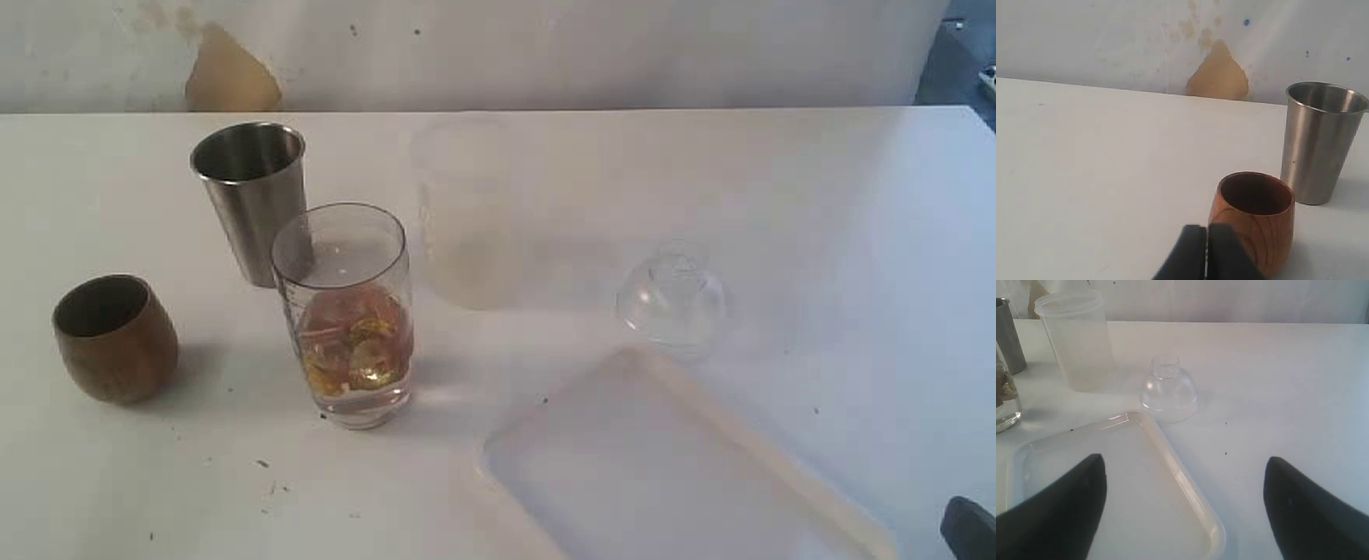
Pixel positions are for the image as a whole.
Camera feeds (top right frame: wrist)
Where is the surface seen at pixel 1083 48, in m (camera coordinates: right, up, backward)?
(-0.174, 0.161, -0.732)

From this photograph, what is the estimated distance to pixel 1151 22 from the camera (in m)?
0.70

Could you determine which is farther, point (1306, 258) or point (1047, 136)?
point (1047, 136)

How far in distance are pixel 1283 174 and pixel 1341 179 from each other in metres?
0.10

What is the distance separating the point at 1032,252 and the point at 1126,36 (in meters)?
0.44

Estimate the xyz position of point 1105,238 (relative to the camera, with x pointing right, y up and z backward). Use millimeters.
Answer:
(-74, -95, -402)

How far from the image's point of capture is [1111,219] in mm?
427

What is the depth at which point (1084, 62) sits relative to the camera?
2.441ft

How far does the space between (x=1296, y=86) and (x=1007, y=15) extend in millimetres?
519

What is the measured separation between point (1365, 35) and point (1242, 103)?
238 mm

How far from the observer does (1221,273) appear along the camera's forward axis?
0.09m

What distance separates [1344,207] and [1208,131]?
233mm

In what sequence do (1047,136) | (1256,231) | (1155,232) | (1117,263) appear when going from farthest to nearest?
(1047,136)
(1155,232)
(1117,263)
(1256,231)

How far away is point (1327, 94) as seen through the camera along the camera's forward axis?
1.498ft

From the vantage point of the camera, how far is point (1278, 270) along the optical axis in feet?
1.14

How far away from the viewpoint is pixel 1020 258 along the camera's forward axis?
1.221ft

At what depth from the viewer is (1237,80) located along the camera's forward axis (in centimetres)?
74.7

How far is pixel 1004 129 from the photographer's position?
0.58 m

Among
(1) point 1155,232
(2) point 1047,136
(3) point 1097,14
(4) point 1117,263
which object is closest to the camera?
(4) point 1117,263

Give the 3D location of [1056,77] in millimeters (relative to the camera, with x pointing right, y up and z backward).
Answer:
(-231, 114, -763)

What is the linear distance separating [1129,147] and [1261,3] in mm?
334

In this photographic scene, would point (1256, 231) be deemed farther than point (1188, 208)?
No

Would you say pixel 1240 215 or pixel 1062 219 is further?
pixel 1062 219
